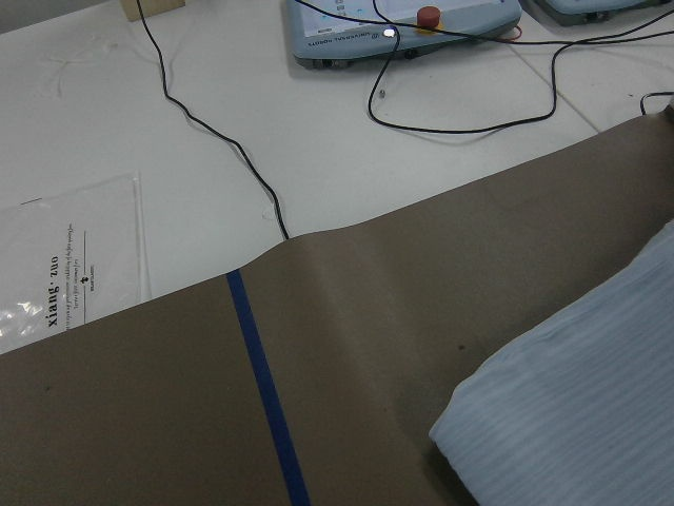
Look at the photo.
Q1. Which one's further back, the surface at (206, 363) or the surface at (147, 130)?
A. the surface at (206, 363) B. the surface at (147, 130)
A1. B

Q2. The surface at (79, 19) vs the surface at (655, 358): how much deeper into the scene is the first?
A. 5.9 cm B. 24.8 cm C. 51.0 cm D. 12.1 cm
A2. C

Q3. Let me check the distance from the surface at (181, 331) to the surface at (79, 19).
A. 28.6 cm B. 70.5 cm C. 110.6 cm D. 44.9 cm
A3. B

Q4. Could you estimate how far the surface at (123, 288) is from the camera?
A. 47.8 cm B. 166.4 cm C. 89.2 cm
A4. A

